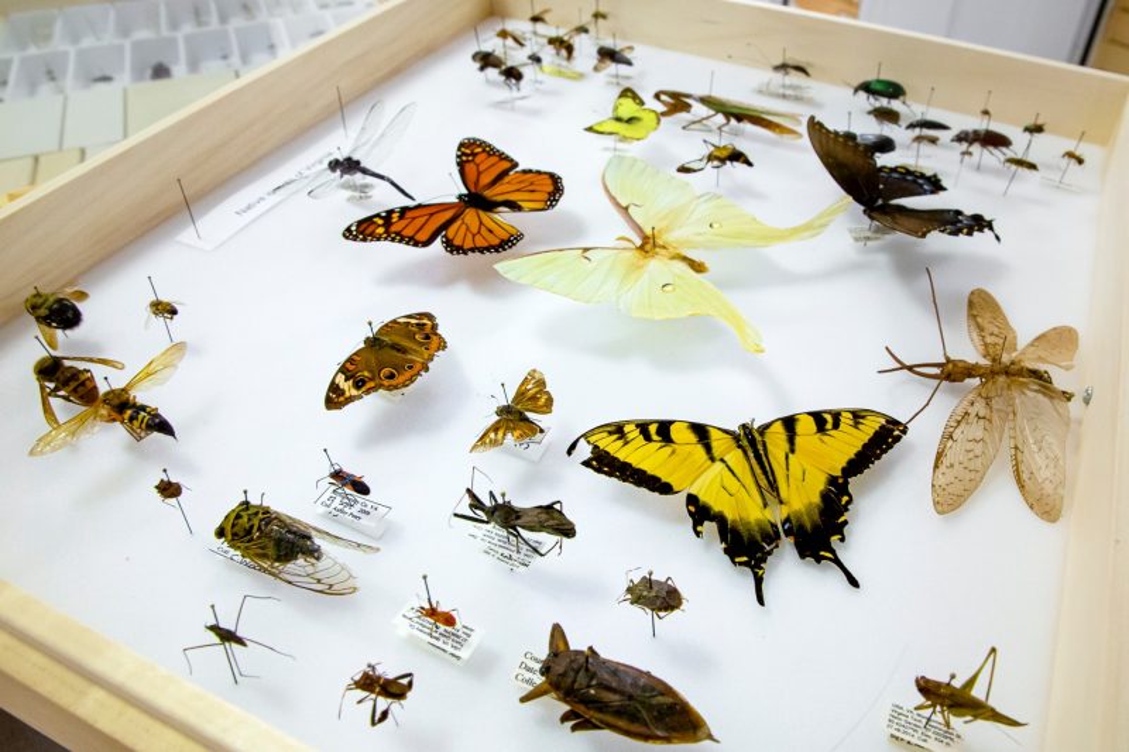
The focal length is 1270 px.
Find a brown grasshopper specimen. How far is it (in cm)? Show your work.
Pixel: (961, 697)
Opposite edges: (918, 690), (1026, 724)
Size in pixels = √((1026 - 918)² + (724 - 690)²) = 113 px
Physical size ≈ 3.0 cm
Distance from the camera = focal length · physical size / size in pixels = 1270 · 3.0 / 113 = 33.7 cm
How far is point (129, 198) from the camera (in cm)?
49.4
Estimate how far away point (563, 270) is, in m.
0.449
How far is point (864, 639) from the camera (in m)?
0.362
